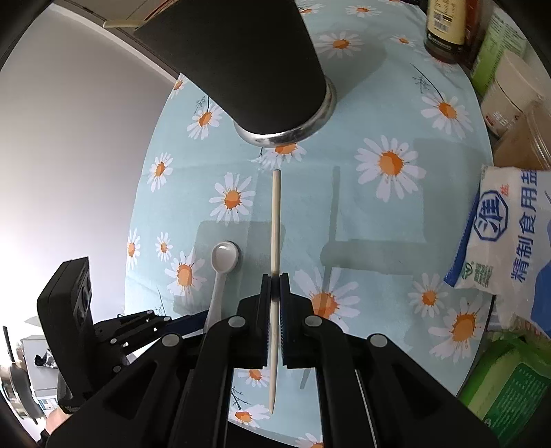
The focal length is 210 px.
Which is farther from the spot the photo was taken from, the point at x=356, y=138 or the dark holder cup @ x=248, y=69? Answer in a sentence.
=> The point at x=356, y=138 lies farther out.
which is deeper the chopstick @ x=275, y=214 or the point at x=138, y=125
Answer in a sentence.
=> That's the point at x=138, y=125.
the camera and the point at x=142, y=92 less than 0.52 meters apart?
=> no
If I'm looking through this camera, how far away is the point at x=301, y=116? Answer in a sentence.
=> It's about 0.17 meters away.
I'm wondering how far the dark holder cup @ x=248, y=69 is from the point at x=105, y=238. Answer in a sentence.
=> I get 1.45 meters.
